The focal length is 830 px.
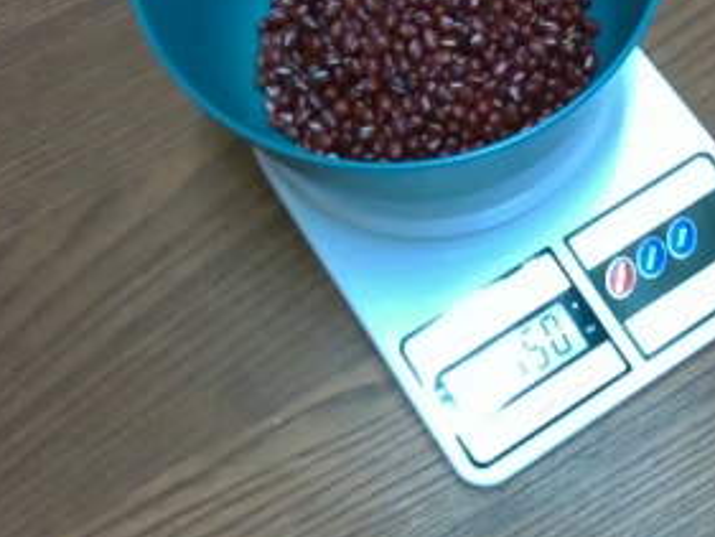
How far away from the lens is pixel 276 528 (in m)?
0.310

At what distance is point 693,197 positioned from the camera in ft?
0.990

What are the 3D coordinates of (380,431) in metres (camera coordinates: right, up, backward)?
(0.009, -0.062, -0.315)

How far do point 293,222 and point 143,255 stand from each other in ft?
0.201

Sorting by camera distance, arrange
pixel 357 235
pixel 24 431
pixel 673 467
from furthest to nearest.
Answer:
1. pixel 24 431
2. pixel 357 235
3. pixel 673 467

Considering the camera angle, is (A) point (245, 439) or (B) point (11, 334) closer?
(A) point (245, 439)

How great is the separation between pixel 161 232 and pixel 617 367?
0.192m

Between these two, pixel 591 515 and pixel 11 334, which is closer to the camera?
pixel 591 515

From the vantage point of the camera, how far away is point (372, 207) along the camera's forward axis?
0.294 metres

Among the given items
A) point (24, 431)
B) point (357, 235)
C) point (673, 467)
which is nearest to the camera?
point (673, 467)

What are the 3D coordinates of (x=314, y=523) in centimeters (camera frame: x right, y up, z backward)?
(-1.6, -9.4, -30.8)

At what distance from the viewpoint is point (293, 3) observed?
0.327 meters

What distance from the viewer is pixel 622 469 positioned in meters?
0.291

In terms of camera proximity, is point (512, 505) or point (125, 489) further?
point (125, 489)

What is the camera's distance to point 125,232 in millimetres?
365

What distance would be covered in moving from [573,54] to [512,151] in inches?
3.14

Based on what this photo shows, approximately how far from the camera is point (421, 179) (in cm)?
24.8

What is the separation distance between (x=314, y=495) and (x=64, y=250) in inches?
5.71

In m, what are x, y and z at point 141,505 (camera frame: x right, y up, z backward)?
(-0.079, -0.088, -0.324)

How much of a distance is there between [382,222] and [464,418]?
0.076 metres

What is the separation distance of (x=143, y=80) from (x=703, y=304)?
0.836ft

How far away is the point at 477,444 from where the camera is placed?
0.291m

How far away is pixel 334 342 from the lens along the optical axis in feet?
1.085
